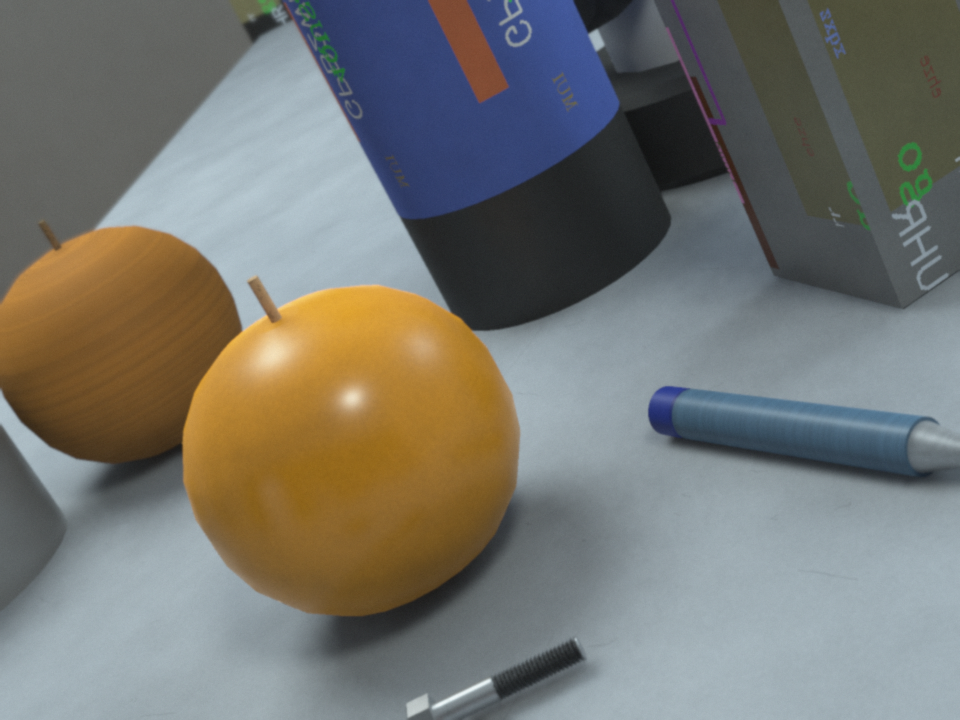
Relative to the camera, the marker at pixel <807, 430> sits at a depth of 27 centimeters.
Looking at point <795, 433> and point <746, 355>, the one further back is point <746, 355>.
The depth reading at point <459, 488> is 28 centimeters.
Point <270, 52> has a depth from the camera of 133 centimeters.
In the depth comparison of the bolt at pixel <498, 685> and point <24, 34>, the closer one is the bolt at pixel <498, 685>.
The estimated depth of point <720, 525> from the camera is 27 centimeters.
